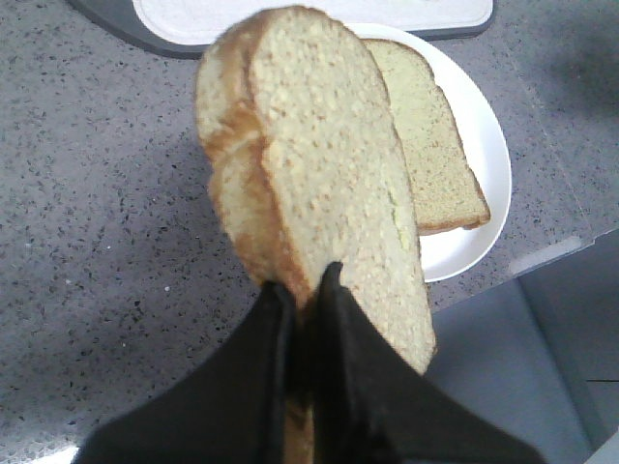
Which lies at a shorter distance from the camera: pixel (442,141) or pixel (349,431)?
Answer:
Pixel (349,431)
Compute the depth of pixel (400,63) in camera coordinates.
Answer:
323 mm
Can you tell me which is farther away, pixel (309,172) or pixel (525,245)?
Answer:
Pixel (525,245)
I need the actual distance from pixel (525,245) to pixel (349,431), not the on-screen one.
Answer:
320 mm
